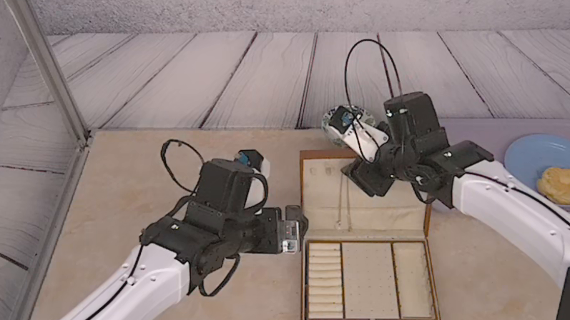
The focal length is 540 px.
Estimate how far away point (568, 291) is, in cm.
51.6
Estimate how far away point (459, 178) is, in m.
0.644
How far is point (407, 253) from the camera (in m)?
0.968
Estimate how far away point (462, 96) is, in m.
1.200
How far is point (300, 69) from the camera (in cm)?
114.4
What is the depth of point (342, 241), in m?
0.966
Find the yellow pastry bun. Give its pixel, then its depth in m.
(561, 185), 1.083 m
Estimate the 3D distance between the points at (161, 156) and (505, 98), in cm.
83.1
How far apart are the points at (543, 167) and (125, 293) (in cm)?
89.5
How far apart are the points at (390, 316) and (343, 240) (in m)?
0.161
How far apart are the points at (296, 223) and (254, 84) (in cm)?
50.5
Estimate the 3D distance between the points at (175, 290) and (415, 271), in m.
0.505
